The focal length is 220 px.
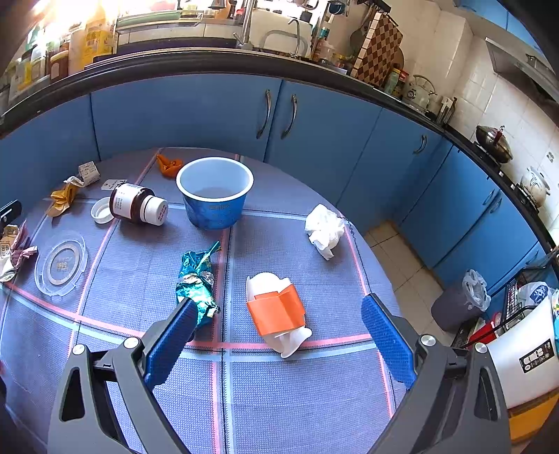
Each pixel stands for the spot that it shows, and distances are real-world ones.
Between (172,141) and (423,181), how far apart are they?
1283 mm

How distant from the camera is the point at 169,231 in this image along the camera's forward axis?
222 millimetres

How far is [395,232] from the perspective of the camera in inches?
51.85

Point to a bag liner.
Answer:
(476, 289)

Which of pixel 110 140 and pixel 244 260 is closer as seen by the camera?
pixel 244 260

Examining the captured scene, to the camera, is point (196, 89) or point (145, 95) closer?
point (145, 95)

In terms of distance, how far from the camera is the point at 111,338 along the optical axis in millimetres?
131

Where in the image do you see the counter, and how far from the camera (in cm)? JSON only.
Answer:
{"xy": [300, 391], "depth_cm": 14.6}

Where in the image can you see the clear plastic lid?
[60,263]

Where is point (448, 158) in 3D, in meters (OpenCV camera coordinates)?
(0.940, -0.438, 0.855)

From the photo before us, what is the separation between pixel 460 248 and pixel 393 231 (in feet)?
1.64

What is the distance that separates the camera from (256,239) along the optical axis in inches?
9.56

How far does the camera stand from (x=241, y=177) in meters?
0.25

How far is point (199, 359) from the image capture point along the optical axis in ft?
0.48

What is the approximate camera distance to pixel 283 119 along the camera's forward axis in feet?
1.40

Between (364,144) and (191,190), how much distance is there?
0.59 m

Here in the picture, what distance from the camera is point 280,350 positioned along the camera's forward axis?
16.2cm

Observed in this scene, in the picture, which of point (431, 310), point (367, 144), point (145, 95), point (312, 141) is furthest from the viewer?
point (431, 310)

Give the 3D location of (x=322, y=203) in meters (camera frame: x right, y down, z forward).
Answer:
(0.065, -0.051, 0.313)

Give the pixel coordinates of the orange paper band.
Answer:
(276, 308)

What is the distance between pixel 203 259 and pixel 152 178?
7.25 inches
